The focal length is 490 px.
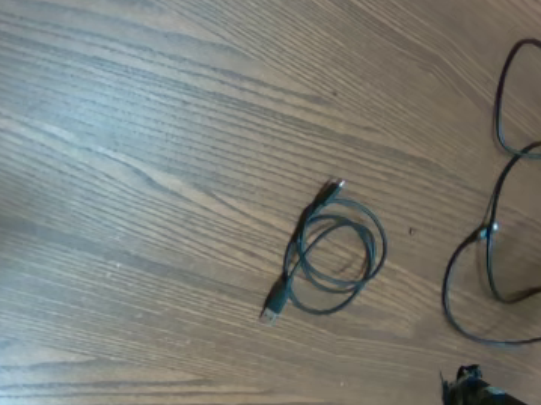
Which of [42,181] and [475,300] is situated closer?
[42,181]

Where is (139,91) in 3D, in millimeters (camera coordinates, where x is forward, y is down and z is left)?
(379, -87, 104)

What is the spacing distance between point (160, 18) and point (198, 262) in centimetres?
20.2

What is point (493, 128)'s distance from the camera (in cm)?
60.6

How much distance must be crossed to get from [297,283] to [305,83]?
19.0cm

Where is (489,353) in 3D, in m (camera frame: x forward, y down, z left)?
(0.656, 0.196, -0.280)

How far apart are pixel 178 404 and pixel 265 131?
0.258 meters

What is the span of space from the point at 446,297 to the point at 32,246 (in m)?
0.465

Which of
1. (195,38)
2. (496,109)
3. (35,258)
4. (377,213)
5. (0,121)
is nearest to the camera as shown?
(0,121)

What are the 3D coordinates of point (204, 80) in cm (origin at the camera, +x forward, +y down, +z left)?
(40.7, -10.1, 5.6)

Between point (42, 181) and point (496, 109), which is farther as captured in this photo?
point (496, 109)

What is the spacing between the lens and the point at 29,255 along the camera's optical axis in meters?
0.348

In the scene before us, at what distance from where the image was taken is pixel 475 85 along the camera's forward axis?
58.0cm

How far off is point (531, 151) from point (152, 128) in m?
0.490

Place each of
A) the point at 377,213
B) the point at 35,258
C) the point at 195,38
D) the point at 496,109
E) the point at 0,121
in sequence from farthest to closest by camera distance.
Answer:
the point at 496,109 → the point at 377,213 → the point at 195,38 → the point at 35,258 → the point at 0,121

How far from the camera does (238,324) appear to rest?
45.2cm

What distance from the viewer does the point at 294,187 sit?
467 mm

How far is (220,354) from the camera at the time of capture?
445 millimetres

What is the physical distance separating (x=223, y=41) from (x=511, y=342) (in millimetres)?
550

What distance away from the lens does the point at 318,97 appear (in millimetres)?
470

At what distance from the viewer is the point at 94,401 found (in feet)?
1.267

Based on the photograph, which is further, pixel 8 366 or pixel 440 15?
pixel 440 15

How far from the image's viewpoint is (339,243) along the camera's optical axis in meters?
0.504
